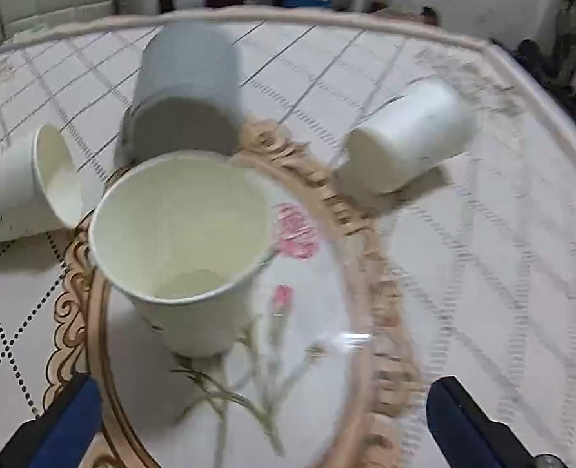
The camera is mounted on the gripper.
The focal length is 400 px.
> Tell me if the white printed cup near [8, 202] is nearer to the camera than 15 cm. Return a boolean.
false
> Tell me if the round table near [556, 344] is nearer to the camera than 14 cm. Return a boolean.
false
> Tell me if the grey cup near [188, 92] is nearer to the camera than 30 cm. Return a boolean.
true
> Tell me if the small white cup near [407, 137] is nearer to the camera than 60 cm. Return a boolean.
true
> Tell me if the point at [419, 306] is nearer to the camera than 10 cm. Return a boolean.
false
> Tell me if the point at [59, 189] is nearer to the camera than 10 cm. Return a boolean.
false
